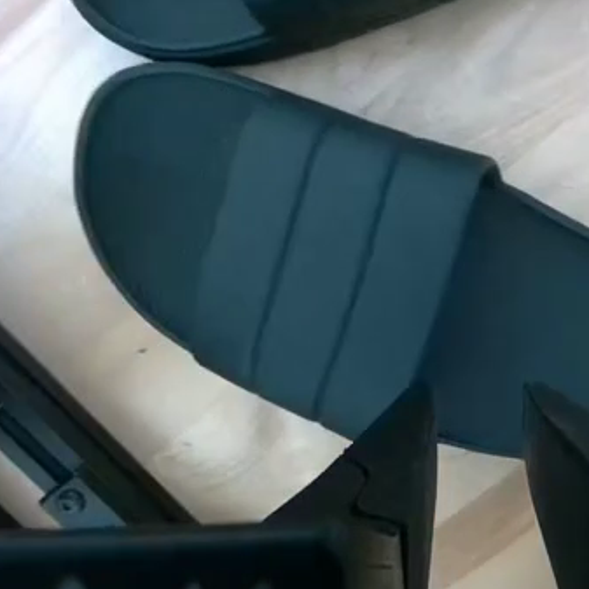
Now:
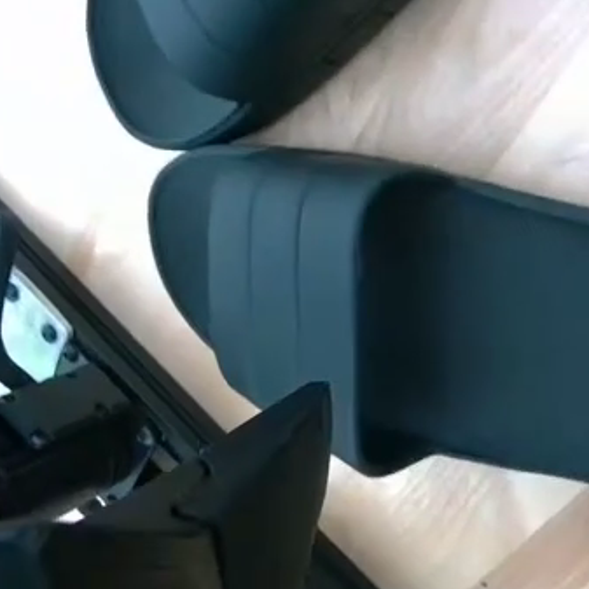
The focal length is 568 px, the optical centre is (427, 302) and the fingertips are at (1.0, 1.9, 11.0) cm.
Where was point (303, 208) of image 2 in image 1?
[390, 181]
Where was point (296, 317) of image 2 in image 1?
[352, 290]
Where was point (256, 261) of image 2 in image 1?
[307, 221]
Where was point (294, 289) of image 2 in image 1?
[359, 261]
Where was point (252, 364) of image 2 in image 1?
[257, 335]
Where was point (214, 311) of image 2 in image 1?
[209, 267]
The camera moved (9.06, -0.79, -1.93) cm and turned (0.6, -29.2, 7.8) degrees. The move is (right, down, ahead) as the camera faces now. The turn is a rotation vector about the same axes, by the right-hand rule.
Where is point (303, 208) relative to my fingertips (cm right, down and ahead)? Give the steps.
In image 1: (390, 181)
Lens distortion: small
Without the rotation = (390, 181) rotated by (-0.6, 29.2, -7.8) degrees = (678, 161)
Parallax in x = 678 − 303 = 375 px
Pixels from centre = 678 − 427 = 251 px
Depth = (focal length × move right − pixels from centre × move ahead) / parallax = (568 × 9.06 − 251 × (-1.93)) / 375 = (5146.08 − (-484.43)) / 375 = 5630.51 / 375 = 15.0 cm
Right of the camera = (x − centre x) × depth / focal length = (303 − 427) × 15.0 / 568 = -3.3 cm
Down from the camera = (y − centre y) × depth / focal length = (208 − 302) × 15.0 / 568 = -2.5 cm
From the fingertips = (right, down, depth) − fingertips = (-3.3, -2.5, 15.0) − (1.0, 1.9, 11.0) = (-4.3, -4.4, 4.0) cm
Is that point where the fingertips would close? no
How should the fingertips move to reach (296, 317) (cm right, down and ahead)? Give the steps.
In image 1: (352, 290)
Lens distortion: small
Without the rotation = (352, 290) rotated by (-0.6, 29.2, -7.8) degrees = (651, 285)
Parallax in x = 651 − 296 = 355 px
Pixels from centre = 651 − 427 = 224 px
Depth = (focal length × move right − pixels from centre × move ahead) / parallax = (568 × 9.06 − 224 × (-1.93)) / 355 = (5146.08 − (-432.32)) / 355 = 5578.4 / 355 = 15.7 cm
Right of the camera = (x − centre x) × depth / focal length = (296 − 427) × 15.7 / 568 = -3.6 cm
Down from the camera = (y − centre y) × depth / focal length = (317 − 302) × 15.7 / 568 = 0.4 cm
From the fingertips = (right, down, depth) − fingertips = (-3.6, 0.4, 15.7) − (1.0, 1.9, 11.0) = (-4.6, -1.5, 4.7) cm
Is that point where the fingertips would close? no
